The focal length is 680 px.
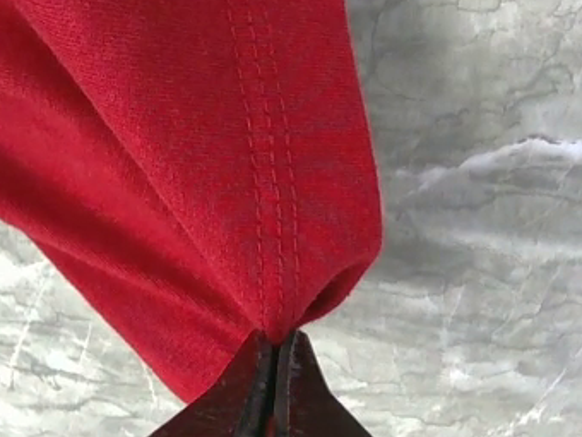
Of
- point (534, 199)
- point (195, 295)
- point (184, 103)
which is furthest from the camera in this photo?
point (195, 295)

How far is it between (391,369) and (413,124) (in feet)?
0.263

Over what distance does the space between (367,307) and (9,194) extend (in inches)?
4.29

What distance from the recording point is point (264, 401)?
0.339 feet

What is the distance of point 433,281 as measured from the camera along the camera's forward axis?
0.185 metres

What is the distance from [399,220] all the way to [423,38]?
0.156 feet

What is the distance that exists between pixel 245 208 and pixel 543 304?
0.092 m

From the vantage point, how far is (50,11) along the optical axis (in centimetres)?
14.3

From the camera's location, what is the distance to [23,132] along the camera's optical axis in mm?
189

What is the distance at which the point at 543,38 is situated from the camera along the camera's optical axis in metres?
0.146

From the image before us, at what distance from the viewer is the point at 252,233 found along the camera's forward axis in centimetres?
13.6

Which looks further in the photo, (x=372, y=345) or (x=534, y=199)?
(x=372, y=345)

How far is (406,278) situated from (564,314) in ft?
0.142

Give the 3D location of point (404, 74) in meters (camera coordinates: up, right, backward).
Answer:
(0.033, 0.026, -0.158)

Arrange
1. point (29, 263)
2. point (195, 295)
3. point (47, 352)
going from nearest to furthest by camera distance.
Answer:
point (195, 295), point (29, 263), point (47, 352)

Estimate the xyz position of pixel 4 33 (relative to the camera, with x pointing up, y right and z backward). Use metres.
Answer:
(0.047, -0.073, -0.174)

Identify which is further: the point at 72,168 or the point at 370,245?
the point at 72,168

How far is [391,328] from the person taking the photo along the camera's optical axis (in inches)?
7.73

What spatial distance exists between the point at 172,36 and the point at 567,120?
0.294 feet

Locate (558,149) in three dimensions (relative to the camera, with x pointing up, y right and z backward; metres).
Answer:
(0.016, 0.063, -0.157)

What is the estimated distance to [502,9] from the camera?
0.145m

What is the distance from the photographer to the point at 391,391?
0.209m

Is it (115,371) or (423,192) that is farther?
(115,371)
